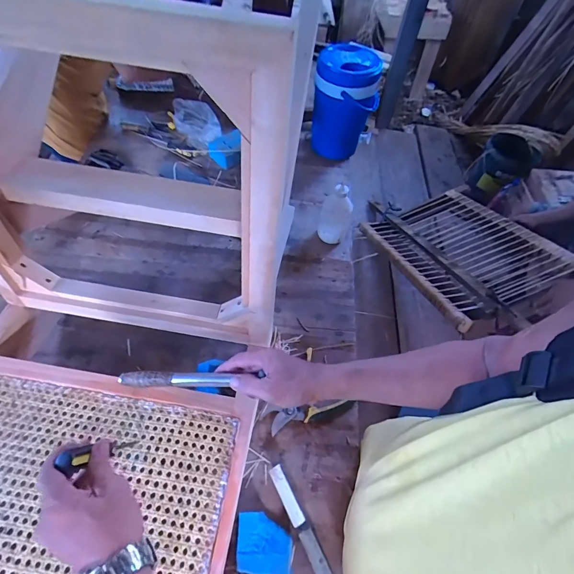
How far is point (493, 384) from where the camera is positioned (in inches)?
11.96

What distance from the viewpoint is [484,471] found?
23.4 centimetres

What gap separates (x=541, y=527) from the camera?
0.187 meters

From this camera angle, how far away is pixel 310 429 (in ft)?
2.192

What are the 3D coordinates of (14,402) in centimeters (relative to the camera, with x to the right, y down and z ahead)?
(-43.1, 18.3, 54.2)

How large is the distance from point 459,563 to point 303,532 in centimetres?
42.2

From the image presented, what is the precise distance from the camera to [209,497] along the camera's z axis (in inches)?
19.75

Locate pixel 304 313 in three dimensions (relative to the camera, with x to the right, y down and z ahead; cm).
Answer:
(4.1, 6.2, 80.2)

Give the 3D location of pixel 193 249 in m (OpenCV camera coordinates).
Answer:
(-0.234, -0.093, 0.862)

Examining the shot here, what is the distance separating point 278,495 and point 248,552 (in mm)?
94

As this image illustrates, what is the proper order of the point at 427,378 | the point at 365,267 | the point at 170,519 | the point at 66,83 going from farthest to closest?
1. the point at 365,267
2. the point at 66,83
3. the point at 170,519
4. the point at 427,378

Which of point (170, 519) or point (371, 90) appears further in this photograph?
point (371, 90)

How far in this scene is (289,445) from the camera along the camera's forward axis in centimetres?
65.1

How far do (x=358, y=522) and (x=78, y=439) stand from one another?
1.399 feet

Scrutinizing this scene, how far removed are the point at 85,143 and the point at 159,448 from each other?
854 mm

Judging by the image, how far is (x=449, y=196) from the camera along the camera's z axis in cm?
219.4

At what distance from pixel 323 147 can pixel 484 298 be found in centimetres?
93.1

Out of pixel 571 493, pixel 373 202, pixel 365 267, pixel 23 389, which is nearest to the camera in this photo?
pixel 571 493

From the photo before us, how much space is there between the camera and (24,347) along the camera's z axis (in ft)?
2.254

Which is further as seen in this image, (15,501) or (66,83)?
(66,83)

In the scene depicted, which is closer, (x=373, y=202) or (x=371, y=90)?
(x=371, y=90)

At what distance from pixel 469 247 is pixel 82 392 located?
5.923ft

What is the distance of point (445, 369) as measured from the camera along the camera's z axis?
17.09 inches
